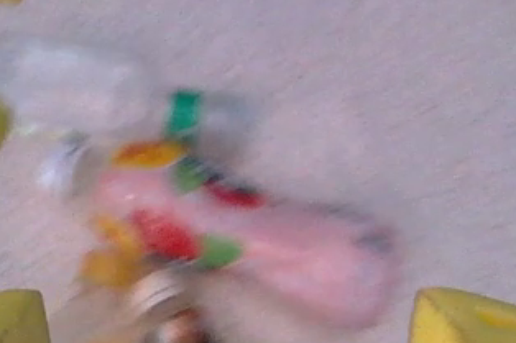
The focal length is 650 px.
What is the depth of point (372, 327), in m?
0.373
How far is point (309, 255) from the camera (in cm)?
33.3
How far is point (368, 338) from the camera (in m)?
0.370
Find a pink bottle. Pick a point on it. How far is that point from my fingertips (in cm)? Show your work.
Where the fingertips would meet: at (228, 320), depth ≈ 9.3 cm
Pink bottle: at (321, 255), depth ≈ 33.2 cm
Forward = object depth − fingertip depth = 33.2 − 9.3 = 23.9 cm
Right of the fingertips ≈ 5.1 cm
Down from the fingertips ≈ 5.5 cm
Total distance = √(forward² + right² + down²) = √(23.9² + 5.1² + 5.5²) = 25.0 cm
